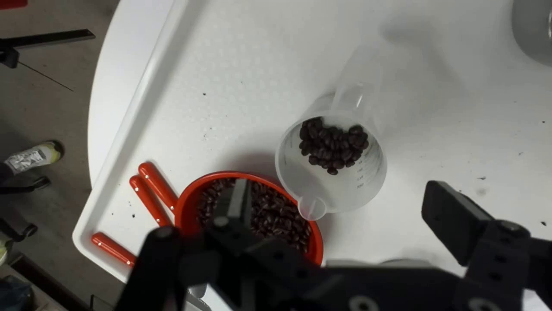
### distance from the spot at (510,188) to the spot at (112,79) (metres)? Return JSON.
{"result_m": 0.437}

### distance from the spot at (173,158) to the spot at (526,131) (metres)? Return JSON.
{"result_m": 0.366}

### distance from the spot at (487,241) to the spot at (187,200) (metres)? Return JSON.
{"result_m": 0.296}

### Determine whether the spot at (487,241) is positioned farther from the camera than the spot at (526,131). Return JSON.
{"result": false}

